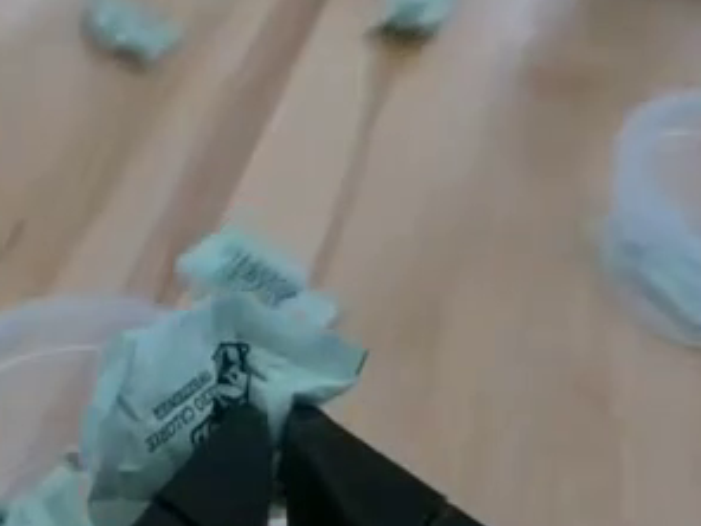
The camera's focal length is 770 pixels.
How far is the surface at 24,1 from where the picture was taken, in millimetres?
384 millimetres or so.
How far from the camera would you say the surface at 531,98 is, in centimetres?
Depth: 41.0 centimetres.
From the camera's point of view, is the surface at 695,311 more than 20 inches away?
No
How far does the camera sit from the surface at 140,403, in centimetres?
It's 10.2 centimetres away.
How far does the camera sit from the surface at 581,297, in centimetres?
I'd say 32.4 centimetres.
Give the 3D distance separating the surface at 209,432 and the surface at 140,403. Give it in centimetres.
That's roughly 1.1 centimetres.
